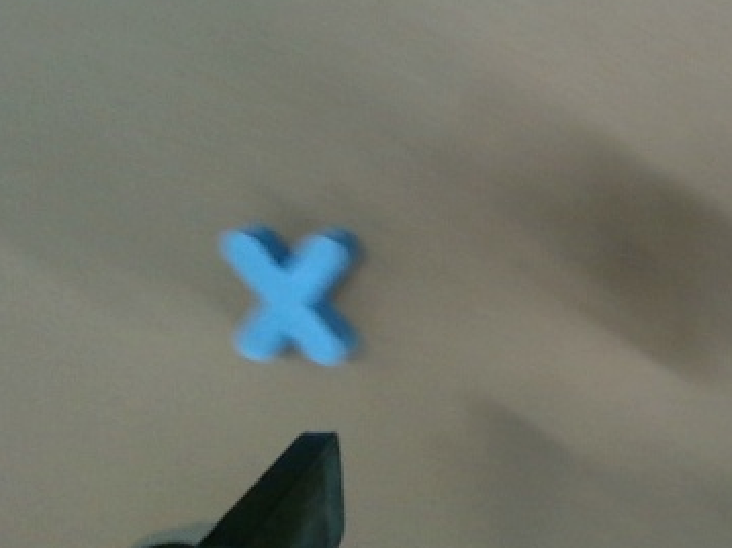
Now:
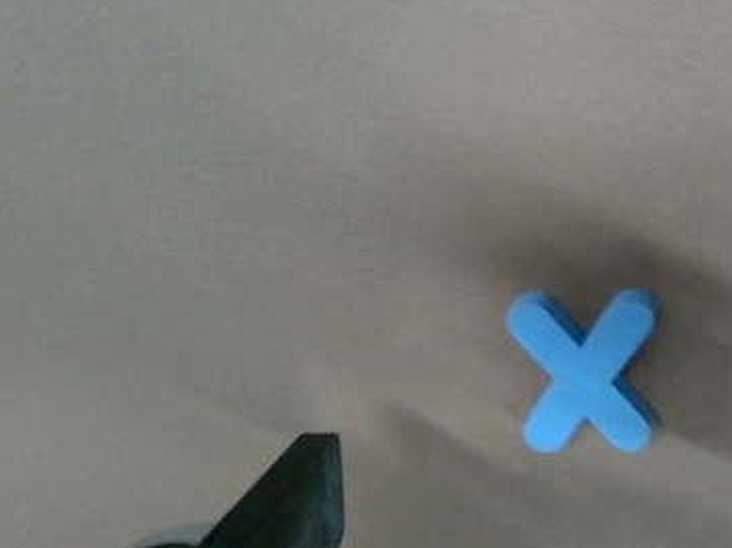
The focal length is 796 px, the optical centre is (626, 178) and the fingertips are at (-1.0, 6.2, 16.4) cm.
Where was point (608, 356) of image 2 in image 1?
[308, 283]
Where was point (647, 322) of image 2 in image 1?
[338, 256]
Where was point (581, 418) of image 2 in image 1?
[281, 333]
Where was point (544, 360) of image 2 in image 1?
[250, 282]
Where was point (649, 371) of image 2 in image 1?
[354, 300]
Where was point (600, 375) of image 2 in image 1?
[299, 298]
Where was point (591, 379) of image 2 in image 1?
[290, 300]
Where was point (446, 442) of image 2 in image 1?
[179, 347]
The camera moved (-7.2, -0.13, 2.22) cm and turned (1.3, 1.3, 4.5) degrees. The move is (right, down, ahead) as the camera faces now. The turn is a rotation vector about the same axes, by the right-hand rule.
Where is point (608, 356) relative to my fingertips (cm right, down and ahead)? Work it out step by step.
In image 1: (308, 283)
Lens distortion: small
Without the rotation = (308, 283) rotated by (-1.3, -1.3, -4.5) degrees = (296, 328)
Disparity in x = 296 - 608 = -312 px
Pixels from centre = 296 - 626 = -330 px
Depth = (focal length * move right - pixels from centre * move ahead) / disparity = (796 * (-7.2) - (-330) * 2.22) / (-312) = (-5731.2 - (-732.6)) / (-312) = -4998.6 / (-312) = 16.0 cm
Right of the camera = (x - centre x) * depth / focal length = (608 - 626) * 16.0 / 796 = -0.4 cm
Down from the camera = (y - centre y) * depth / focal length = (356 - 178) * 16.0 / 796 = 3.6 cm
Offset = (right, down, depth) - fingertips = (-0.4, 3.6, 16.0) - (-1.0, 6.2, 16.4) = (0.6, -2.6, -0.4) cm
Between the fingers? no
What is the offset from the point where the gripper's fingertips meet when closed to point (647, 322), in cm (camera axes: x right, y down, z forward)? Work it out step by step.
In image 1: (338, 256)
Lens distortion: small
Without the rotation = (338, 256) rotated by (-1.3, -1.3, -4.5) degrees = (324, 298)
Disparity in x = 324 - 647 = -323 px
Pixels from centre = 324 - 626 = -302 px
Depth = (focal length * move right - pixels from centre * move ahead) / disparity = (796 * (-7.2) - (-302) * 2.22) / (-323) = (-5731.2 - (-670.44)) / (-323) = -5060.76 / (-323) = 15.7 cm
Right of the camera = (x - centre x) * depth / focal length = (647 - 626) * 15.7 / 796 = 0.4 cm
Down from the camera = (y - centre y) * depth / focal length = (322 - 178) * 15.7 / 796 = 2.8 cm
Offset = (right, down, depth) - fingertips = (0.4, 2.8, 15.7) - (-1.0, 6.2, 16.4) = (1.4, -3.4, -0.7) cm
Between the fingers? no
